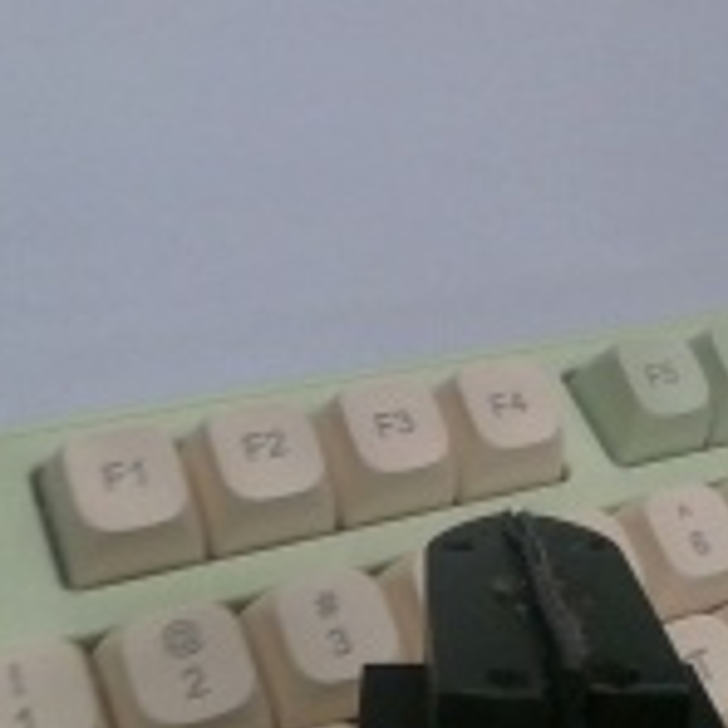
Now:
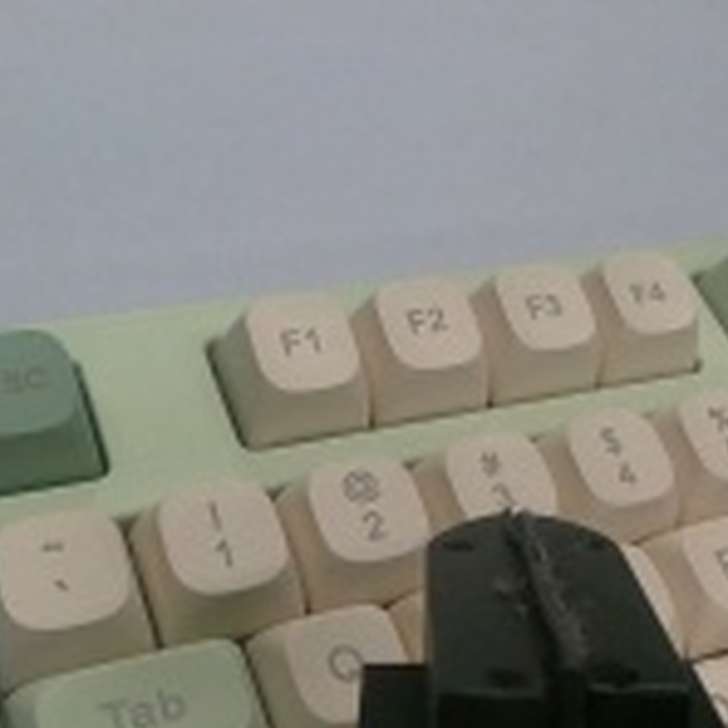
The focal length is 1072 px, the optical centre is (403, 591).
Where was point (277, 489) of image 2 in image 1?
[95, 639]
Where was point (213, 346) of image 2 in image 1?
[38, 474]
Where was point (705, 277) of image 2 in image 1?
[577, 377]
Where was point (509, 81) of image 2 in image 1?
[400, 146]
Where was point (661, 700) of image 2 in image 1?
on the gripper
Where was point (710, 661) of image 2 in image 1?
out of view
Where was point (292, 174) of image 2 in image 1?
[165, 253]
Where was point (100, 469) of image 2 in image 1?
out of view
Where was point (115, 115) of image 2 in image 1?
out of view
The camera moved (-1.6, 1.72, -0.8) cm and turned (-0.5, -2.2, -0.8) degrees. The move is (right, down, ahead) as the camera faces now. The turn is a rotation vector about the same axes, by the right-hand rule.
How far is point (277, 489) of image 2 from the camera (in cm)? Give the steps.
In image 1: (95, 639)
Lens distortion: small
Without the rotation = (95, 639) rotated by (0.5, 2.2, 0.8) degrees = (139, 625)
Parallax in x = 139 − 277 = -138 px
Pixels from centre = 139 − 403 = -264 px
Depth = (focal length × move right − pixels from centre × move ahead) / parallax = (1072 × (-1.6) − (-264) × (-0.8)) / (-138) = (-1715.2 − 211.2) / (-138) = -1926.4 / (-138) = 14.0 cm
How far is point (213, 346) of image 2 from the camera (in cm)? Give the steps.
In image 1: (38, 474)
Lens distortion: small
Without the rotation = (38, 474) rotated by (0.5, 2.2, 0.8) degrees = (85, 461)
Parallax in x = 85 − 213 = -128 px
Pixels from centre = 85 − 403 = -318 px
Depth = (focal length × move right − pixels from centre × move ahead) / parallax = (1072 × (-1.6) − (-318) × (-0.8)) / (-128) = (-1715.2 − 254.4) / (-128) = -1969.6 / (-128) = 15.4 cm
